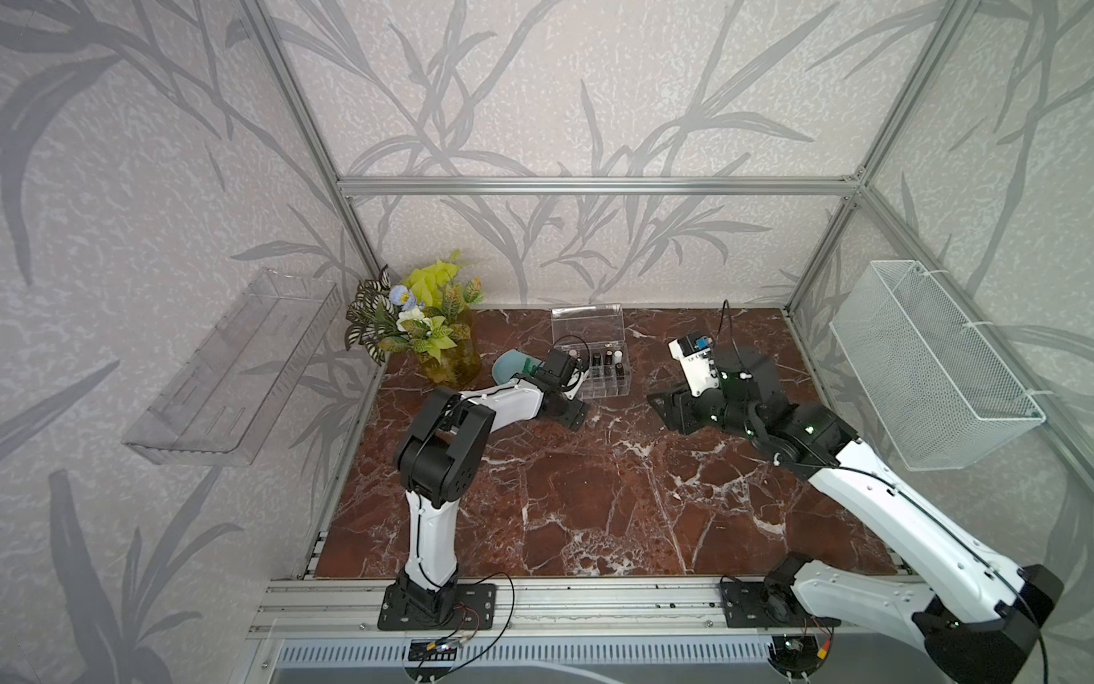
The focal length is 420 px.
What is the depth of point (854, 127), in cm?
88.3
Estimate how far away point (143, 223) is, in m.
0.56
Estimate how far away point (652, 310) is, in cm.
122.4
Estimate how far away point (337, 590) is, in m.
0.78
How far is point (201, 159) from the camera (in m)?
0.64
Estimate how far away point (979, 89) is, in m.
0.71
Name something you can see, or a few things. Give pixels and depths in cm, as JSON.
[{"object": "clear acrylic lipstick organizer", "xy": [598, 329], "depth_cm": 118.3}, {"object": "artificial flowers in yellow vase", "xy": [426, 314], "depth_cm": 89.8}, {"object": "aluminium front rail", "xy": [286, 606], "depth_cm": 76.7}, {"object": "white wire mesh basket", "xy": [947, 403], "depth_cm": 62.1}]
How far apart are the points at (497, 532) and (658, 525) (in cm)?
32.4
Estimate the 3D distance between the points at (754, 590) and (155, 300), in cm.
105.1
